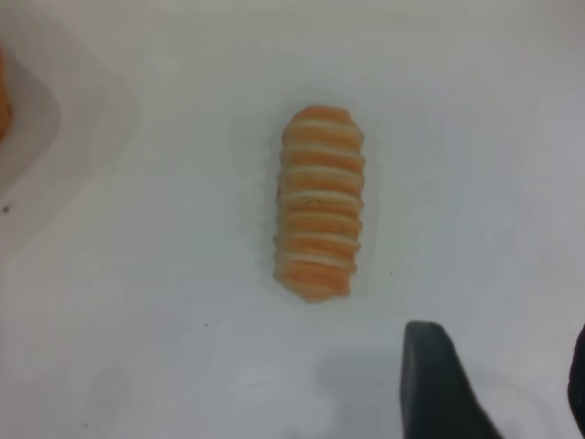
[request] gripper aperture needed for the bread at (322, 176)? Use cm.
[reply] around 6.2 centimetres
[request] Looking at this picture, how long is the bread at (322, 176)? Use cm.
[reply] around 14.8 centimetres
